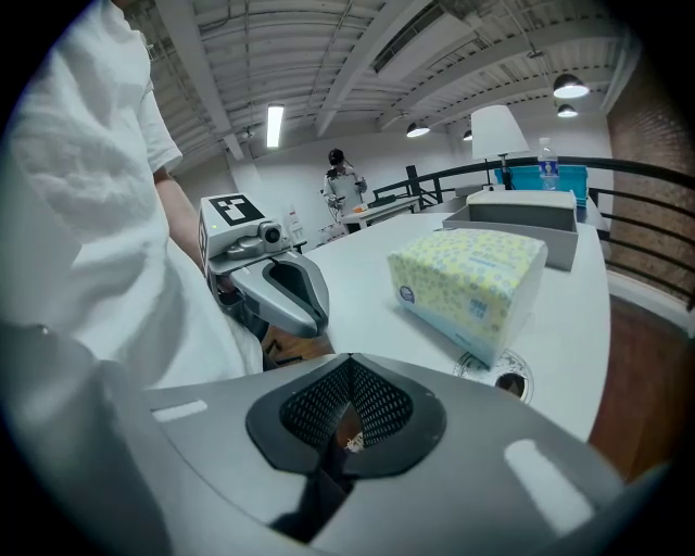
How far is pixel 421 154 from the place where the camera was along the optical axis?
4.05 metres

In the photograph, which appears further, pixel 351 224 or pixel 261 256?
pixel 351 224

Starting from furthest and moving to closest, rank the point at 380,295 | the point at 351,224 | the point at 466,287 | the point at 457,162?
the point at 457,162 → the point at 351,224 → the point at 380,295 → the point at 466,287

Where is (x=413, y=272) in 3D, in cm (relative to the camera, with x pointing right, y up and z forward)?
(6.2, 0.4, 15.3)

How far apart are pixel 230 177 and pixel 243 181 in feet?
1.32

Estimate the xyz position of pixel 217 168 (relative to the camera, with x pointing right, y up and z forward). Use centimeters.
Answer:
(-303.0, 247.0, 278.1)

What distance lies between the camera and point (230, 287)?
6.13 inches

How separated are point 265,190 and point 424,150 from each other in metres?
4.66

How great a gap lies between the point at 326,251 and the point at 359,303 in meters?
0.42

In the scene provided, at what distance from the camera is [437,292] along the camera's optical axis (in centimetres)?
13.0

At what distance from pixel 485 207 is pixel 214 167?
189.59 inches

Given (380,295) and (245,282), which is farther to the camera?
(380,295)

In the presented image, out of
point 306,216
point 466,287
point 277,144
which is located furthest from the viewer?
point 306,216

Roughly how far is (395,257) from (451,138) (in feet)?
23.42

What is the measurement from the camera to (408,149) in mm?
3914

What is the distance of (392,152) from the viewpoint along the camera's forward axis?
150.80 inches

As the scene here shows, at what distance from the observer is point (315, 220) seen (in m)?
3.80

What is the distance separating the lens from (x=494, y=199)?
0.915ft

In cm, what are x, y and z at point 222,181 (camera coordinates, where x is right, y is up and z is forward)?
(-292.2, 216.3, 291.4)

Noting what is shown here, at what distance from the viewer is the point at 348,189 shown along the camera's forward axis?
2.04 meters

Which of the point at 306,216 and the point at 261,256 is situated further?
the point at 306,216

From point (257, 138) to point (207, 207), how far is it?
4520 millimetres

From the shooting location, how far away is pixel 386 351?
162mm
